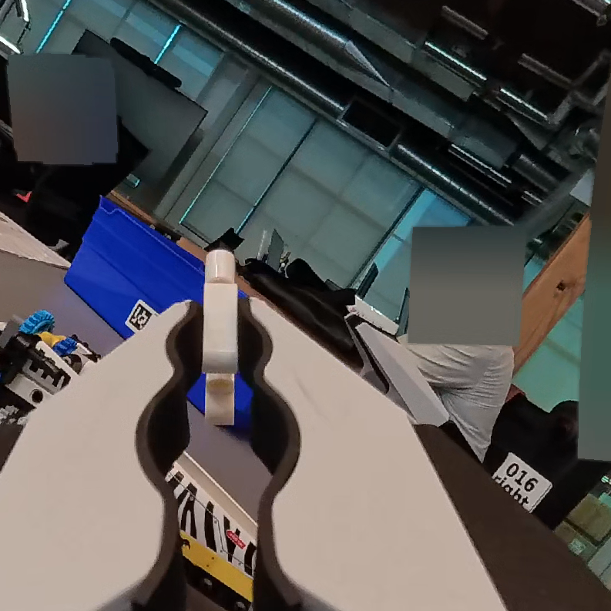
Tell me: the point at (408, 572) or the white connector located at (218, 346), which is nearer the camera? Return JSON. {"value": "point at (408, 572)"}
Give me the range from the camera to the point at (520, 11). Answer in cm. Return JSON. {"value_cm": 429.9}
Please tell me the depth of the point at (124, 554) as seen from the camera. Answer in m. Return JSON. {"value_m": 0.069}
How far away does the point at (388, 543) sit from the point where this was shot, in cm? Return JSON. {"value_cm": 7.5}
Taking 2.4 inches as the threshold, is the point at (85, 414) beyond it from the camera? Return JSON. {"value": true}
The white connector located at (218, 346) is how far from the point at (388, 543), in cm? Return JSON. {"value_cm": 6.0}
